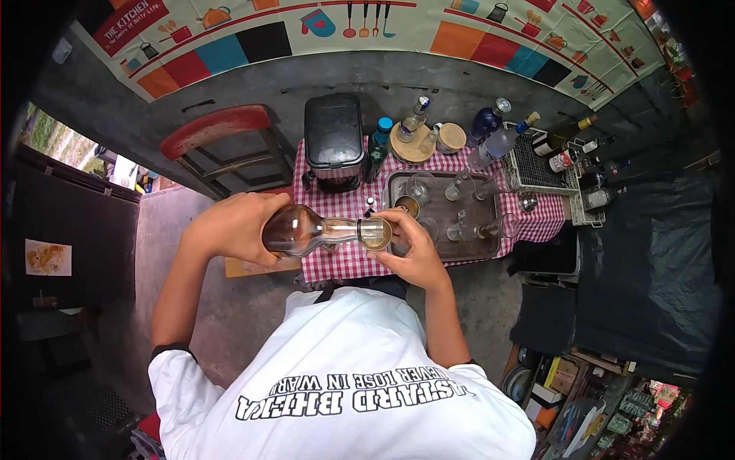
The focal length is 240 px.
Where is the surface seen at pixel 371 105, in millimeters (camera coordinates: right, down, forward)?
(10, -373, 631)

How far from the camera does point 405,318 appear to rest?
467 millimetres

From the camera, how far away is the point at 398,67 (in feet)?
1.538

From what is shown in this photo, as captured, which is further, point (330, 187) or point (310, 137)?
point (330, 187)

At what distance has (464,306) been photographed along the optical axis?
140.8cm

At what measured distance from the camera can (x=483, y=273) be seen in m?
1.413

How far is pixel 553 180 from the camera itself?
75.5 cm

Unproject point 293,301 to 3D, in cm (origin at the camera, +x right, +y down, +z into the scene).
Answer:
(-18.6, 17.4, 54.3)

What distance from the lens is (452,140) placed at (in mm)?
698

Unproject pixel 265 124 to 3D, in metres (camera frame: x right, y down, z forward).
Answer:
(-0.314, -0.323, 0.619)

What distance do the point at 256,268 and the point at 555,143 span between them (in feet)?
4.359

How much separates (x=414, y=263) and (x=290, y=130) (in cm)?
66.6

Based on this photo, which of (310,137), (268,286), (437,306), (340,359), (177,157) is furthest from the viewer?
(268,286)

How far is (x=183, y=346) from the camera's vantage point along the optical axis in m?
0.251

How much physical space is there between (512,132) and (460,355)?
23.34 inches

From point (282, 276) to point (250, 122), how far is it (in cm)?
90.7

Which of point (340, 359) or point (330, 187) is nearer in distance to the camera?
point (340, 359)

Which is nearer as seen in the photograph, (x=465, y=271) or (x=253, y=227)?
(x=253, y=227)

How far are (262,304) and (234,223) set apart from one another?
4.214ft

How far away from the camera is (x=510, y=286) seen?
55.87 inches

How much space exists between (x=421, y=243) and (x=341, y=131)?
330mm

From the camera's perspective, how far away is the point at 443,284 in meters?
0.331

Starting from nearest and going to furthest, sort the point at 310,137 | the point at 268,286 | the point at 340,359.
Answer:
1. the point at 340,359
2. the point at 310,137
3. the point at 268,286
